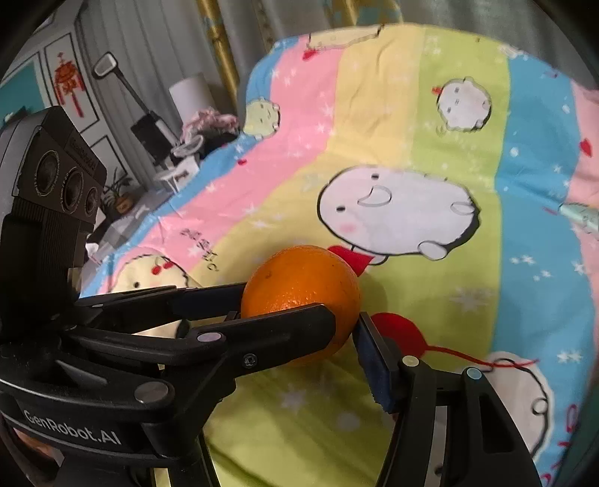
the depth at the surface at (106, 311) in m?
From where the picture was taken, the surface at (106, 311) is about 0.080 m away.

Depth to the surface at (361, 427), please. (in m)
The distance between the camera and the surface at (361, 427) comes out to 0.095 m.

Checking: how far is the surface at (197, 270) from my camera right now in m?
In this image, the depth of the surface at (197, 270) is roughly 0.208 m.

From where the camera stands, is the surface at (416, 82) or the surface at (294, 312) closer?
In the depth comparison of the surface at (416, 82) and the surface at (294, 312), the closer one is the surface at (294, 312).

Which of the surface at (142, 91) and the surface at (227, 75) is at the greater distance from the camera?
Of the surface at (142, 91) and the surface at (227, 75), the one sitting further away is the surface at (142, 91).

